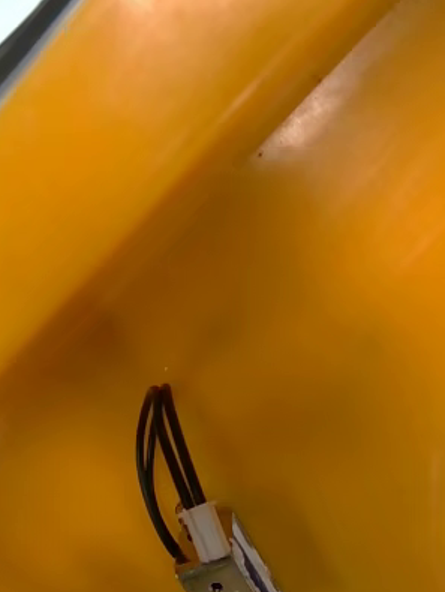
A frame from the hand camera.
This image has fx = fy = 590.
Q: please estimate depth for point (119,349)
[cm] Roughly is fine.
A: The depth is 12cm.
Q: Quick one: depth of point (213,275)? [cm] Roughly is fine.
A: That's 12cm.
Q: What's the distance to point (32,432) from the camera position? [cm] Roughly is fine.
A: The camera is 13cm from point (32,432).
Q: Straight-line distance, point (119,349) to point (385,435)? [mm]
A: ~60mm
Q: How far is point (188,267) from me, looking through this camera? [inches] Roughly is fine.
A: Maybe 5in.
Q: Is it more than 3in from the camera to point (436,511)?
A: Yes.
